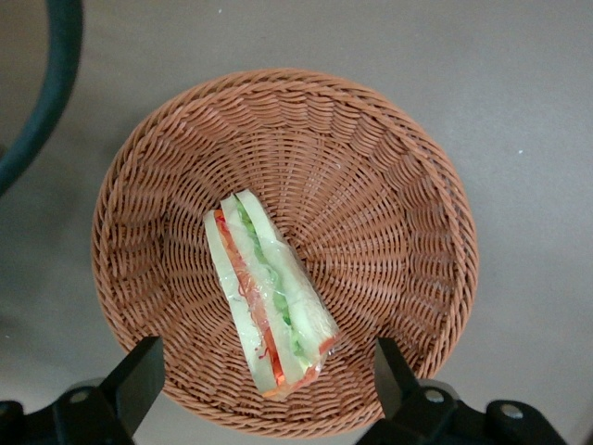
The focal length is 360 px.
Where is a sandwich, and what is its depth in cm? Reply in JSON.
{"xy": [287, 329], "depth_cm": 21.7}
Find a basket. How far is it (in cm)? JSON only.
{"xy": [367, 199], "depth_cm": 29.3}
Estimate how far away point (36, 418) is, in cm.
10.3
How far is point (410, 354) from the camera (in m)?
0.289
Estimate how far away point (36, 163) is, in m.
0.322
